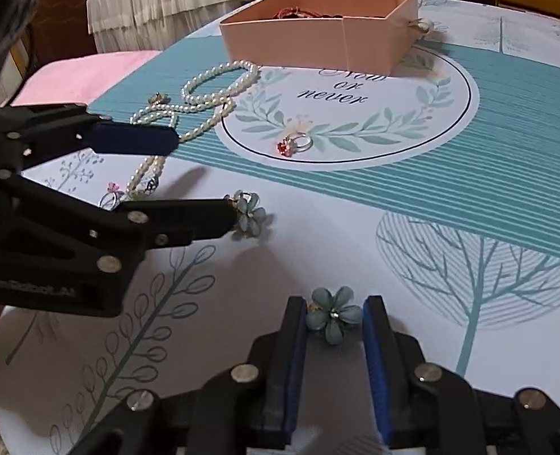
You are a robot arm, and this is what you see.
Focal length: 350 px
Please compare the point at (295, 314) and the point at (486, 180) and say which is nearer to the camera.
The point at (295, 314) is closer to the camera.
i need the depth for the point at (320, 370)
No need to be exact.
Close to 12 cm.
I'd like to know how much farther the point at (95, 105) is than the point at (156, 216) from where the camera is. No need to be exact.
The gap is 24 cm.
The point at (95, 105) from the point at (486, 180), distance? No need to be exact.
I'd say 42 cm.
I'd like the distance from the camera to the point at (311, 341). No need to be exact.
That's 13 cm.
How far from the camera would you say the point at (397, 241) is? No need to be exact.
Depth: 15 cm.
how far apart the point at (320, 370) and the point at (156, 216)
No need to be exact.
They're about 8 cm apart.
